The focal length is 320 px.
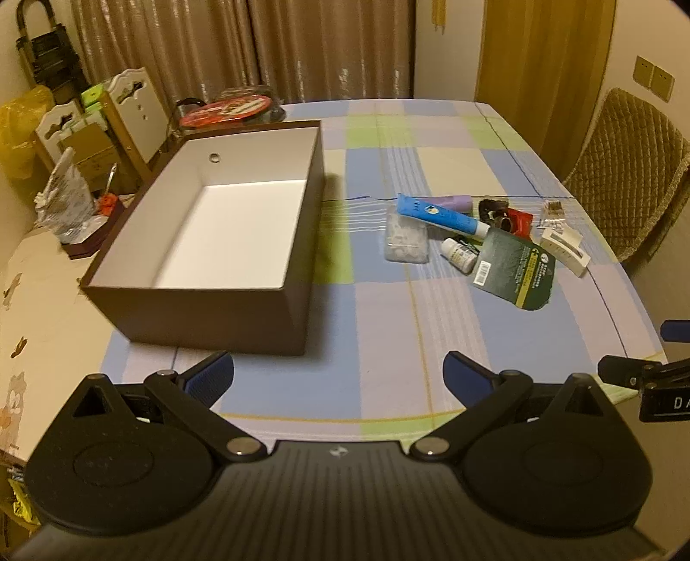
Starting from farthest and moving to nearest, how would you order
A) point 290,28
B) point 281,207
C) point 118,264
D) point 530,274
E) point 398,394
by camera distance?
1. point 290,28
2. point 281,207
3. point 530,274
4. point 118,264
5. point 398,394

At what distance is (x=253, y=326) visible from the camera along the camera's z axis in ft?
0.96

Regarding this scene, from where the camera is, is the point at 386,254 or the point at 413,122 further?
the point at 413,122

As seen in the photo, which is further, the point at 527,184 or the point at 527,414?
the point at 527,184

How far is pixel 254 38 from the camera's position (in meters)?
1.27

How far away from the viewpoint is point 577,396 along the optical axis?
72 millimetres

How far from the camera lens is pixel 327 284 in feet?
1.31

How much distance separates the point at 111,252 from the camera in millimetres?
320

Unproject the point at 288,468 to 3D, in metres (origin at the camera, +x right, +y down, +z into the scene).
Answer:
(-0.010, 0.037, 0.053)

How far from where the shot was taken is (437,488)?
47 millimetres

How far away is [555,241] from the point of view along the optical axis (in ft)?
1.29

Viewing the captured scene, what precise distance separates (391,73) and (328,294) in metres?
1.54

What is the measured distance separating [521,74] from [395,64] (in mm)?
876

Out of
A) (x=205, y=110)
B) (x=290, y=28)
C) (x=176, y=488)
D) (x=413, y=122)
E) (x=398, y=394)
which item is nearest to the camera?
(x=176, y=488)

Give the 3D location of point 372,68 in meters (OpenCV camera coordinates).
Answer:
(0.180, -1.084, 1.434)

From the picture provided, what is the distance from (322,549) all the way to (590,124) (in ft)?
4.37

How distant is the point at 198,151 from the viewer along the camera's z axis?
1.651ft

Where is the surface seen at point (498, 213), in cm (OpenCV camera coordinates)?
(23.8, -9.2, 43.2)

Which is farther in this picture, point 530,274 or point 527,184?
point 527,184

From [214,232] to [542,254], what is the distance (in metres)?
0.48

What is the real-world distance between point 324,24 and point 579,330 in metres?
1.67

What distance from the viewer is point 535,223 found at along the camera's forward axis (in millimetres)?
457

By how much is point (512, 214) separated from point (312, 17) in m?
1.49
